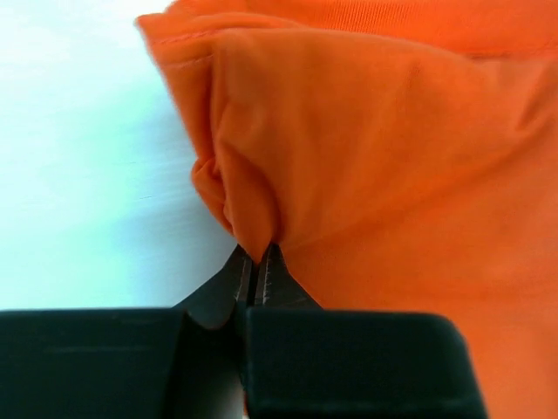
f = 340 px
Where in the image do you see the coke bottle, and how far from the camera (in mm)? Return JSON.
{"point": null, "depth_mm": null}
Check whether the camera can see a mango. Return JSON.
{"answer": false}
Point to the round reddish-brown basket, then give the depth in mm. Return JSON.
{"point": null, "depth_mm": null}
